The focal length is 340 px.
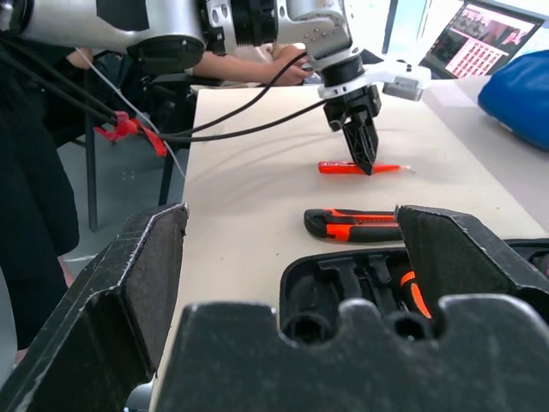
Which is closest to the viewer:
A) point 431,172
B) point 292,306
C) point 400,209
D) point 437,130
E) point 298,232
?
point 400,209

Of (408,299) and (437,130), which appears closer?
(408,299)

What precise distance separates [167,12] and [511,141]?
1.605 feet

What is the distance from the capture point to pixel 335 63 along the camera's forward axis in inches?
14.55

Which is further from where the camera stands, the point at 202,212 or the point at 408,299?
the point at 202,212

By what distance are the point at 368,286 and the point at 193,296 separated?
0.492 feet

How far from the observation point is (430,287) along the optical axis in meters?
0.086

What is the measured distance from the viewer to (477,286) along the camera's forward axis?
0.067 meters

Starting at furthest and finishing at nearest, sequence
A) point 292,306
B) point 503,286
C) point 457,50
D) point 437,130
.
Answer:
point 457,50 > point 437,130 > point 292,306 > point 503,286

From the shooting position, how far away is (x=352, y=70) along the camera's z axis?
0.374 metres

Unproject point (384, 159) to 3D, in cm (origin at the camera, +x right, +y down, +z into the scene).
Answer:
(15.1, -5.8, 45.9)

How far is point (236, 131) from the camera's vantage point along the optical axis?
510 millimetres

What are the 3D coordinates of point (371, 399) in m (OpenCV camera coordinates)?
(0.011, 0.023, 0.039)

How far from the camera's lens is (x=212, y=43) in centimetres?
31.8

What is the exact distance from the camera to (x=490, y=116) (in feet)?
1.823

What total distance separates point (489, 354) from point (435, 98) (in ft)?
2.155

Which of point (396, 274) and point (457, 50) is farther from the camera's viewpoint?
point (457, 50)

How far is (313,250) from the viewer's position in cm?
33.9

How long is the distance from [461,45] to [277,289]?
1060 mm

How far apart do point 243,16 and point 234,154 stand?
0.625ft

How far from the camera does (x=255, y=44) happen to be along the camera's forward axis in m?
0.331

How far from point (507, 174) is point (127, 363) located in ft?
1.635

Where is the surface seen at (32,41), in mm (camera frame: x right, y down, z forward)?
(-196, -131, 278)
